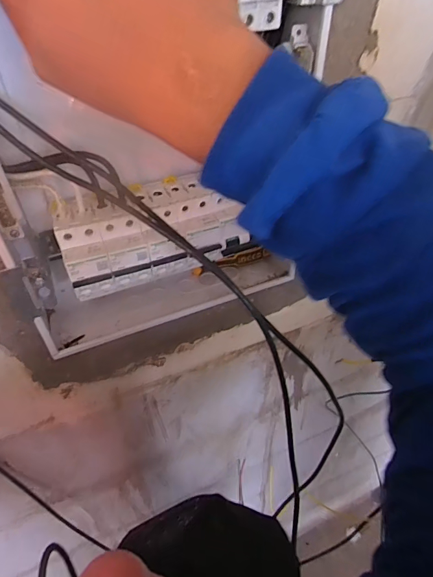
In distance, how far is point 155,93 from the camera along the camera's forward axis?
0.545ft

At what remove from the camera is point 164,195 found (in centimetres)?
36.4

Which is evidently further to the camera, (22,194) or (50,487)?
(50,487)

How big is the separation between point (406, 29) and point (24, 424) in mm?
545

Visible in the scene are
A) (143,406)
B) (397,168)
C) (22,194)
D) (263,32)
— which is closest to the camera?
(397,168)

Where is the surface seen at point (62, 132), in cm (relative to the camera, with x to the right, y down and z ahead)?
(-13.2, -13.3, 32.3)

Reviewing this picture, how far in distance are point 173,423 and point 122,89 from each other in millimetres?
495

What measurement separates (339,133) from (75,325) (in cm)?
34.7

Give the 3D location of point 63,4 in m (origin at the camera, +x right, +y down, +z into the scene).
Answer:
(-0.063, -0.117, 0.155)

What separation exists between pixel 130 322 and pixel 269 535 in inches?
9.76

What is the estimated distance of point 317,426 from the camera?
0.76 metres

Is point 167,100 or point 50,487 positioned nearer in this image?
point 167,100

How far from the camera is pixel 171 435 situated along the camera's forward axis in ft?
1.92

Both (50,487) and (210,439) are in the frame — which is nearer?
(50,487)

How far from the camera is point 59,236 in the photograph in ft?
1.06

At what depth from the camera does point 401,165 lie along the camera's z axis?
0.16 meters

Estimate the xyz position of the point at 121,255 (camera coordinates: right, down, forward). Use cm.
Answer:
(-8.5, -3.0, 33.8)

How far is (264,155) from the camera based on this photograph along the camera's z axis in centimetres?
16.6

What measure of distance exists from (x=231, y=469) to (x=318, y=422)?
197 millimetres

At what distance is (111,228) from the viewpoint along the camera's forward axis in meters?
0.34

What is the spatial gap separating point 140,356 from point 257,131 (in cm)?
33.3

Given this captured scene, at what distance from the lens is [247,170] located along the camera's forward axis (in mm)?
174

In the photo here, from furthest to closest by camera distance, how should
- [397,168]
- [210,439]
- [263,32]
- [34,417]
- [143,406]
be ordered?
1. [210,439]
2. [143,406]
3. [34,417]
4. [263,32]
5. [397,168]
